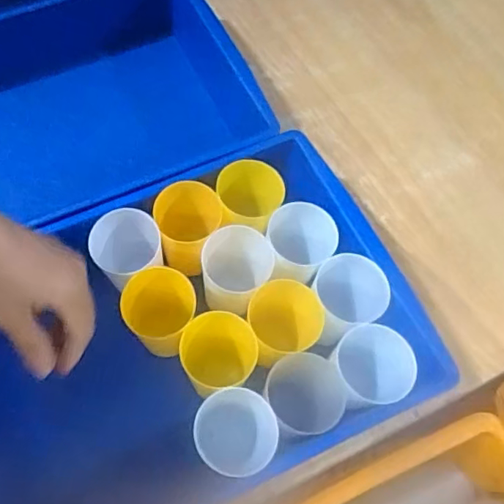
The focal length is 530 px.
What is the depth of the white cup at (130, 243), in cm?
50.8
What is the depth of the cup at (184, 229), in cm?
52.2
